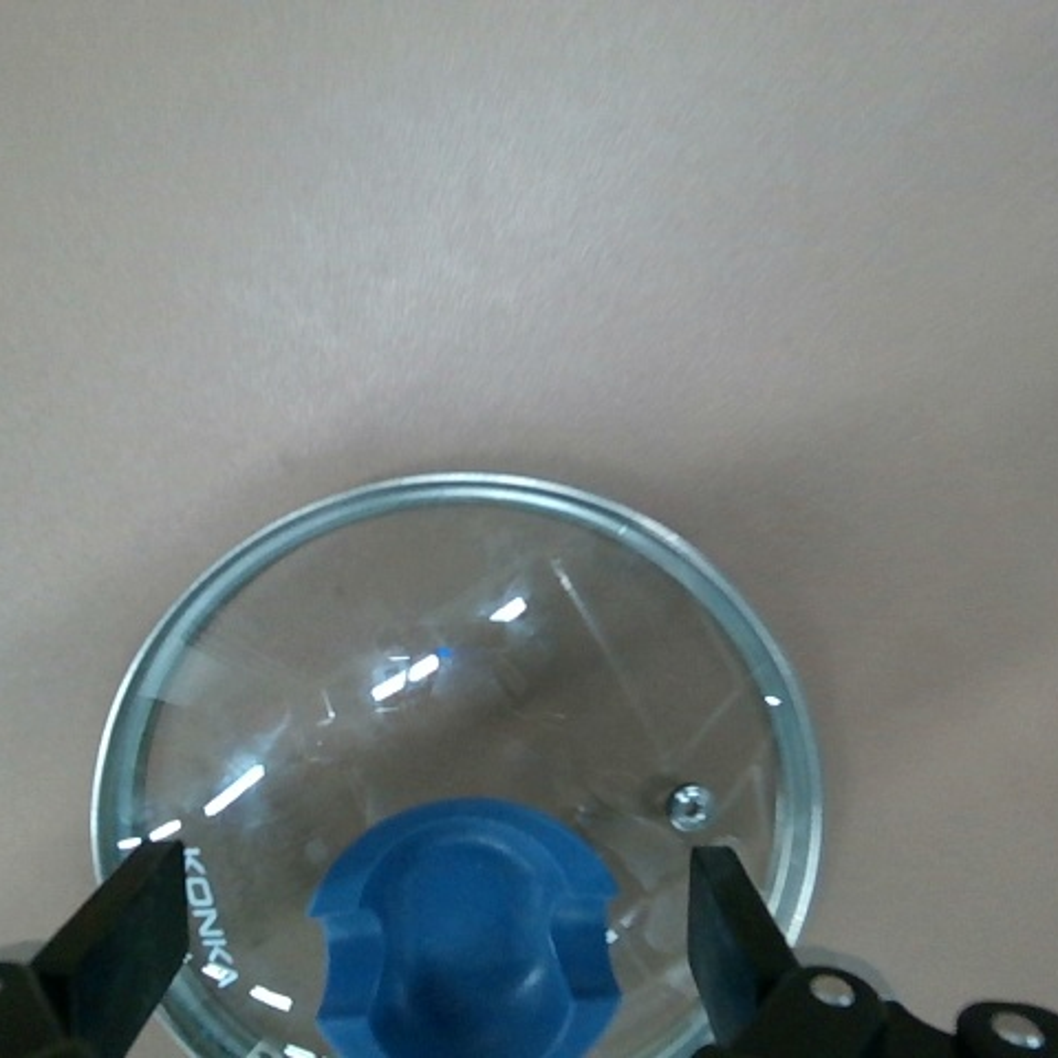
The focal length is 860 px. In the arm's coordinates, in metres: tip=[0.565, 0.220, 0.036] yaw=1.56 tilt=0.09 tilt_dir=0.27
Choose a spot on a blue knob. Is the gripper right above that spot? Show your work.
Blue knob: at (457, 937)
Spot straight below the gripper: (442, 861)
Gap right in the image ≈ 0.003 m
Gap up in the image ≈ -0.010 m
Image right, in the arm's axes = (cos(yaw), sin(yaw)) = (cos(1.56), sin(1.56)) = (0.011, 1.000)
Image up, in the arm's axes = (-sin(yaw), cos(yaw)) = (-1.000, 0.011)
Move = gap right · image right + gap up · image up = 0.003 · (0.011, 1.000) + (-0.010) · (-1.000, 0.011) = (0.010, 0.003) m
New position = tip + move = (0.565, 0.220) + (0.010, 0.003) = (0.575, 0.223) m
Length of the move = √(0.010² + 0.003²) = 0.010 m
Lined up (within 0.02 m)? 0.010 < 0.02, so yes
